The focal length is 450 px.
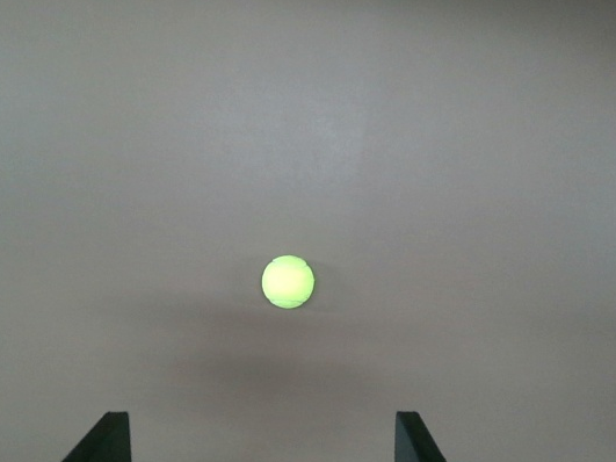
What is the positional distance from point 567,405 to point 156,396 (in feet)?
1.848

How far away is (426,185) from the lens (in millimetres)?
593

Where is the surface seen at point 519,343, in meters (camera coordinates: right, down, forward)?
(0.283, 0.151, 0.605)

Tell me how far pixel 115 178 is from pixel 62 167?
73 mm

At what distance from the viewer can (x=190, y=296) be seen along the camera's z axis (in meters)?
0.597

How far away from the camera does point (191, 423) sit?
60.5cm

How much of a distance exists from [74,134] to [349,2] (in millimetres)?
393

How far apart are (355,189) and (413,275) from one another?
137 mm

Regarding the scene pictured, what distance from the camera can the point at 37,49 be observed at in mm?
577

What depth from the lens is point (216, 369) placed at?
0.602 m

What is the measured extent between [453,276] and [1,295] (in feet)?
2.004

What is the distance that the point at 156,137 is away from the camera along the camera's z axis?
58.5 cm

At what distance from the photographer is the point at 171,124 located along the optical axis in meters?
0.584

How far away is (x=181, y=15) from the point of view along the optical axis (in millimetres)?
577

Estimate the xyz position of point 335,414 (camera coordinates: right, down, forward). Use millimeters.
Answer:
(38, 252, 607)

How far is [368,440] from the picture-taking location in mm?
609

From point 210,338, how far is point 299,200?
0.222m

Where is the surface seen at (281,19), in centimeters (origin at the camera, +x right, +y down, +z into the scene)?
(-3.4, -26.9, 57.9)
